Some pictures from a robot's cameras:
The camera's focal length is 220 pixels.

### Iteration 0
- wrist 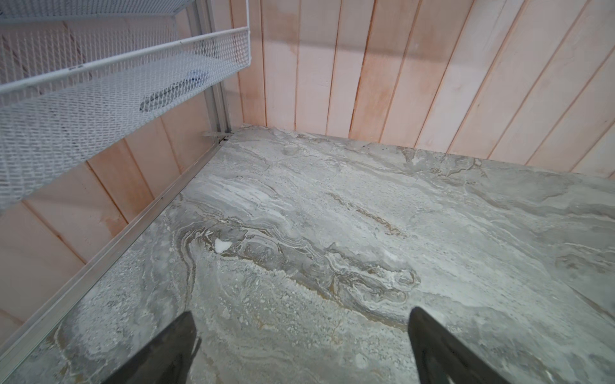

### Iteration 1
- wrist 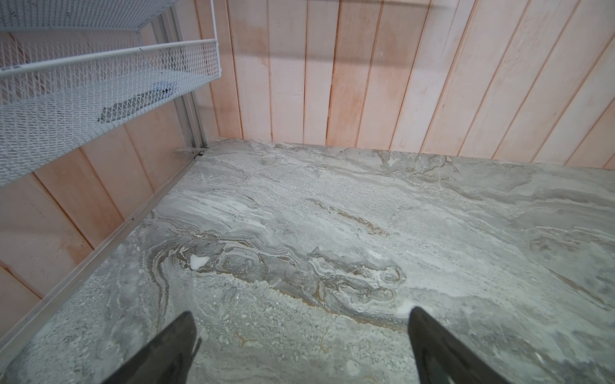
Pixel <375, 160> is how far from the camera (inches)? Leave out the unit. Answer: 16.6
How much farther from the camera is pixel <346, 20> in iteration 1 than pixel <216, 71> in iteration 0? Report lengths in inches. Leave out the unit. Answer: 3.0
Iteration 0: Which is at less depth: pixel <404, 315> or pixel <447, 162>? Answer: pixel <404, 315>
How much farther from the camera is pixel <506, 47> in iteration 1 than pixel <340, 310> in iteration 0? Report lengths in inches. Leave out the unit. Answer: 5.7
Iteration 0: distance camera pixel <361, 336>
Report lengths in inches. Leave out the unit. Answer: 7.7
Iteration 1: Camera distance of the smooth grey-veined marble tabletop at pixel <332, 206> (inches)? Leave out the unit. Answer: 12.5
